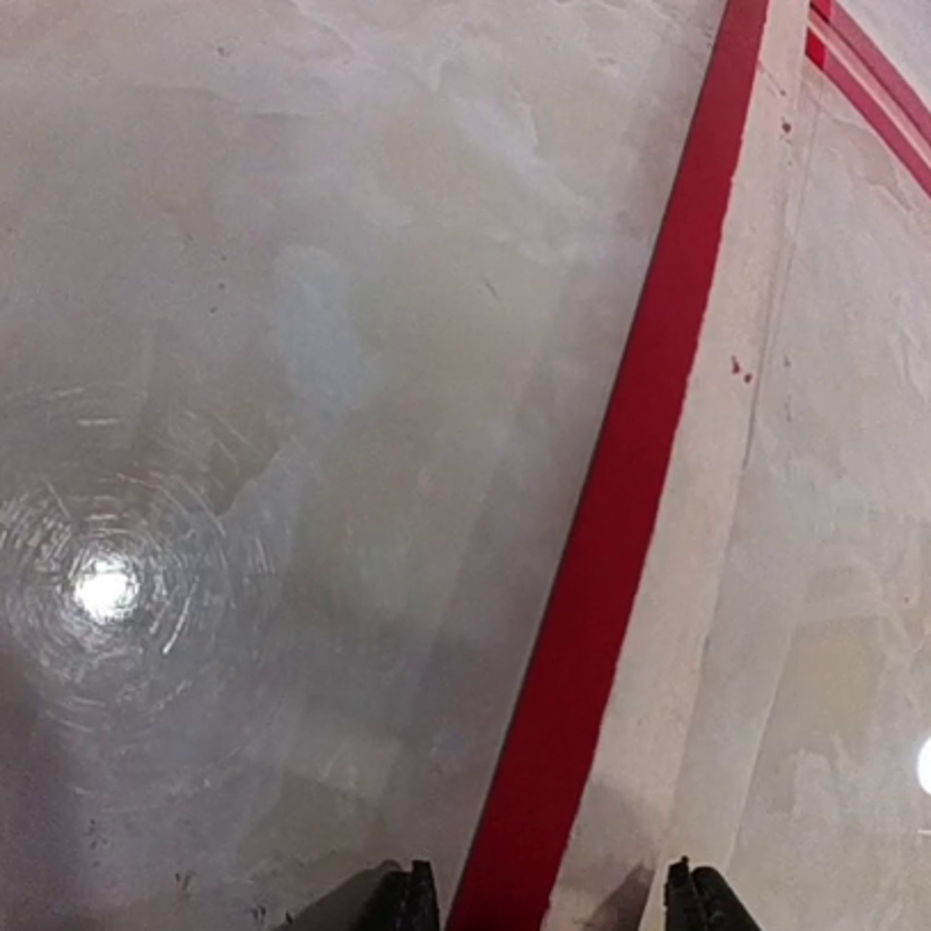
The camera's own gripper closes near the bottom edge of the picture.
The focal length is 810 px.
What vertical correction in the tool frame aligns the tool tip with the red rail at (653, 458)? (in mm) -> 38 up
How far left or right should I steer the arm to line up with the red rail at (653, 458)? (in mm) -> 17 right
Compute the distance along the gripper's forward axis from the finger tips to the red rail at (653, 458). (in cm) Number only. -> 5.4
